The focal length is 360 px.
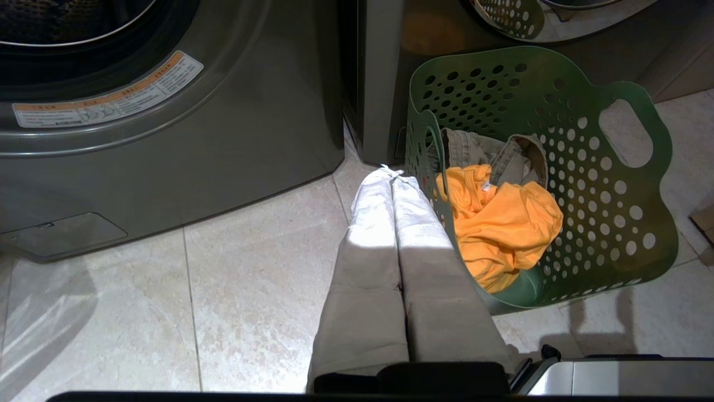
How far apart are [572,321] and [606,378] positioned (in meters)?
0.290

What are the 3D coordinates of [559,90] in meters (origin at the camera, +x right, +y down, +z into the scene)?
(0.327, -0.184, 0.577)

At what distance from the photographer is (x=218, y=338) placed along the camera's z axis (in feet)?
2.155

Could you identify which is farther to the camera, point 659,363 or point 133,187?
point 133,187

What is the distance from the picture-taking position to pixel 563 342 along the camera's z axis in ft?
2.151

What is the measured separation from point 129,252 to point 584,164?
841 millimetres

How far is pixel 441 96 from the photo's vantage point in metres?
0.615

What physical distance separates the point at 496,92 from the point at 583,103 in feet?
0.460

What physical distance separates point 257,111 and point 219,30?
0.417 ft

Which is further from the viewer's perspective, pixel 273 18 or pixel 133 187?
pixel 133 187

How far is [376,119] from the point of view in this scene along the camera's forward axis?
0.676 meters

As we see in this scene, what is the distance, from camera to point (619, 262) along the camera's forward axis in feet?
1.635

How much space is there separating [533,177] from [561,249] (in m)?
0.136

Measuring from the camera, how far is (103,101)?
0.482 m

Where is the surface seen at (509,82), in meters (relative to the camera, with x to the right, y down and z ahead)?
(0.262, -0.208, 0.618)

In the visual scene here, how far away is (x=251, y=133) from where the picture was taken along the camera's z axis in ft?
1.932

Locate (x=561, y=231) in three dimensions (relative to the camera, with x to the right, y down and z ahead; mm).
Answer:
(353, 47, 616)

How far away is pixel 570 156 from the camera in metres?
0.574

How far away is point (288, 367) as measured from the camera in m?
0.635

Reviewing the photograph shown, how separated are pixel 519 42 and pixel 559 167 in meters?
0.213

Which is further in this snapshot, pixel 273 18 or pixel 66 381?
pixel 66 381
